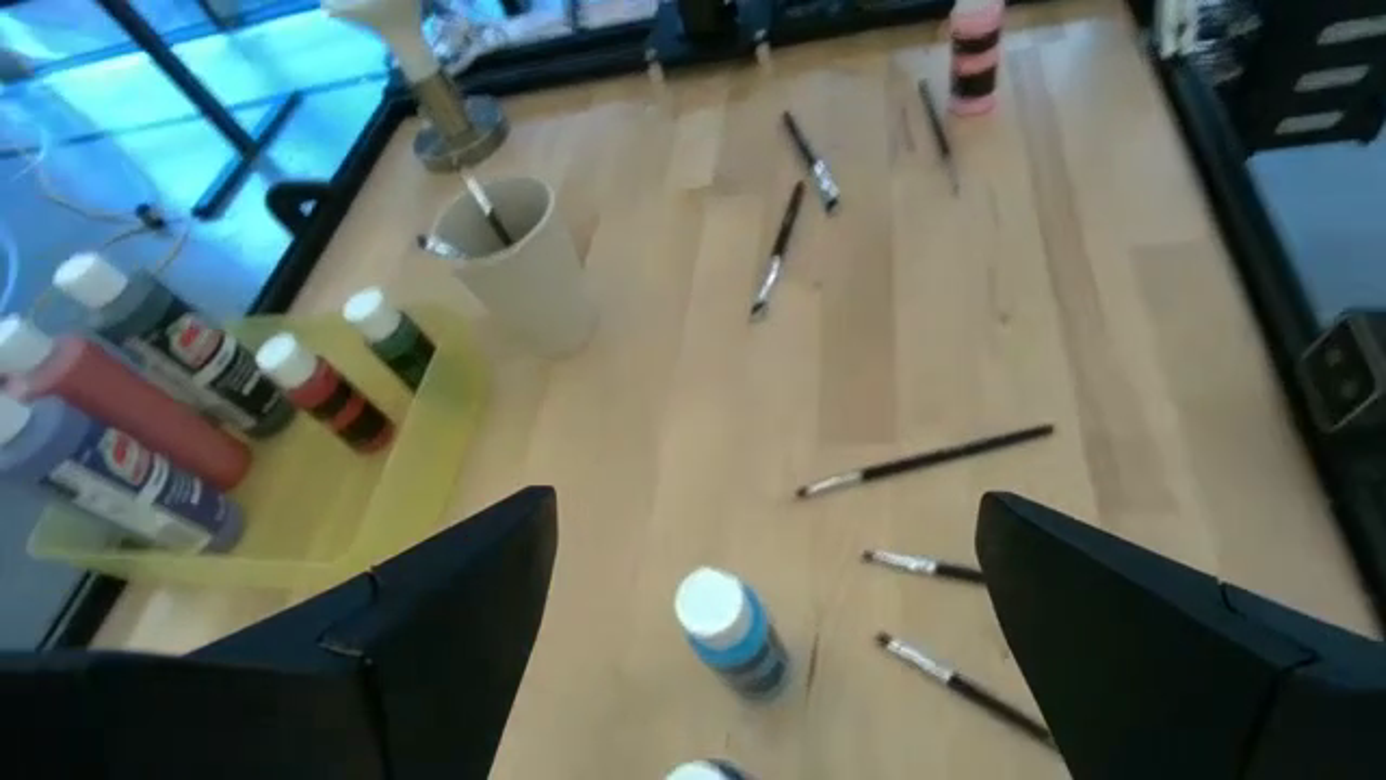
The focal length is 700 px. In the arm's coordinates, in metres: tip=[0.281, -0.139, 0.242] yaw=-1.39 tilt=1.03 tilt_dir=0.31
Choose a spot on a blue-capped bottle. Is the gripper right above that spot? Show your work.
Blue-capped bottle: pixel (726, 629)
Where the gripper would land: below the image
Gap right in the image ≈ -0.035 m
Gap up in the image ≈ 0.041 m
Image right, in the arm's axes = (cos(yaw), sin(yaw)) = (cos(-1.39), sin(-1.39)) = (0.180, -0.984)
Image up, in the arm's axes = (-sin(yaw), cos(yaw)) = (0.984, 0.180)
Move = gap right × image right + gap up × image up = -0.035 × (0.180, -0.984) + 0.041 × (0.984, 0.180) = (0.034, 0.042) m
Target = tip + move = (0.281, -0.139) + (0.034, 0.042) = (0.315, -0.097) m
Length of the move = √(0.034² + 0.042²) = 0.054 m
Lined up (within 0.02 m)? 0.054 ≥ 0.02, so no
